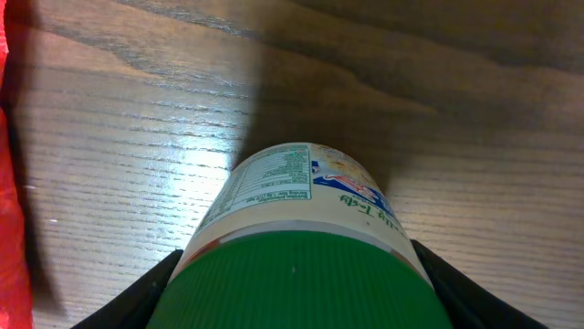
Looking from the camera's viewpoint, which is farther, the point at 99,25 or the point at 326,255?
the point at 99,25

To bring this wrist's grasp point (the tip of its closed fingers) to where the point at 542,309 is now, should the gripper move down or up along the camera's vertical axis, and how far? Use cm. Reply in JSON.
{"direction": "down", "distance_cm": 3.3}

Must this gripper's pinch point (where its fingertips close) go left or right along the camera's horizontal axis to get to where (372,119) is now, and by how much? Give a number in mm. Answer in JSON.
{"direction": "right", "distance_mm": 31}

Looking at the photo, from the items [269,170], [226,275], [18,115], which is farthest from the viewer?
[18,115]

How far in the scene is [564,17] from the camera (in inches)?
3.78

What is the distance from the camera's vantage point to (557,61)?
0.330ft

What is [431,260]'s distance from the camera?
7.4cm

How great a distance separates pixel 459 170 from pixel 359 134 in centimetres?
4.2

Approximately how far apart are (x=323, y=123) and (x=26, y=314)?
162mm

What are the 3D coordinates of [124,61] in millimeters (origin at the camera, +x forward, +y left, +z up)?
(107, 60, 37)

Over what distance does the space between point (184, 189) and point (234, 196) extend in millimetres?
51

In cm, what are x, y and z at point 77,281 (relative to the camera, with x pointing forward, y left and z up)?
(14.4, 10.4, -5.8)

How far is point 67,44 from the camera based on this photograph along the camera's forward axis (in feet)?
0.346

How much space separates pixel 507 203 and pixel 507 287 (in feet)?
0.145

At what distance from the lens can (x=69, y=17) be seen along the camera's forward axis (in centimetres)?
10.2

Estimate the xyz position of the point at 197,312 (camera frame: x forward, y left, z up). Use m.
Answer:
(0.051, 0.016, -0.026)

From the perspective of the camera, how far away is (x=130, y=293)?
0.064 metres

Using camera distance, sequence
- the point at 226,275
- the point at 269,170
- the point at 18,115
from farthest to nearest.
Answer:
the point at 18,115
the point at 269,170
the point at 226,275

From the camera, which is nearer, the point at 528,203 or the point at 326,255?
the point at 326,255

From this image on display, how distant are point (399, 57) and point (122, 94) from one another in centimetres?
10.2

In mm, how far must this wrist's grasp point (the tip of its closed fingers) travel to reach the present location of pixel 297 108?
57

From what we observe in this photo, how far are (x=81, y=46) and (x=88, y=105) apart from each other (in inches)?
0.84

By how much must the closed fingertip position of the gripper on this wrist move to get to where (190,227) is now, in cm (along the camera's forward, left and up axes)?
(3.5, 4.3, 0.7)

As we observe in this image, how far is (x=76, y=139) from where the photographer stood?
0.387 ft

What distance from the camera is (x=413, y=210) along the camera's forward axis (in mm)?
122

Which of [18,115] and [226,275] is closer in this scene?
[226,275]

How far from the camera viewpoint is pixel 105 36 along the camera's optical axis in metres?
0.104
